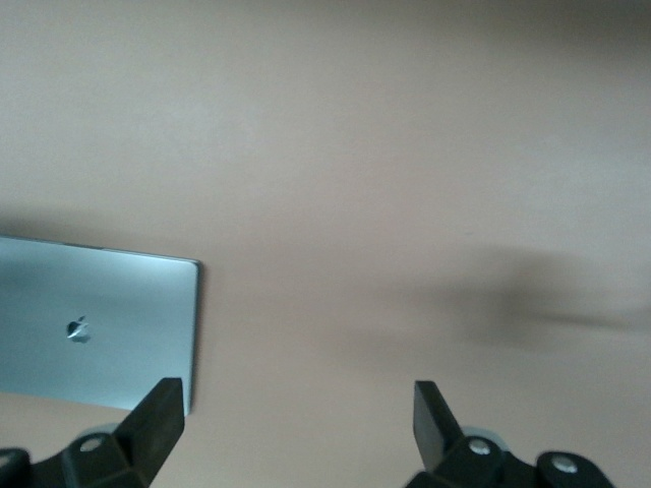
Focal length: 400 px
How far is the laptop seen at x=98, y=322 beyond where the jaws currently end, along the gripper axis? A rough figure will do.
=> approx. 34 centimetres
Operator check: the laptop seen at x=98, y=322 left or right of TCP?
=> left
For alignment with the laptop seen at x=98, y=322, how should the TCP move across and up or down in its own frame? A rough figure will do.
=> 28 centimetres to the left, 8 centimetres down
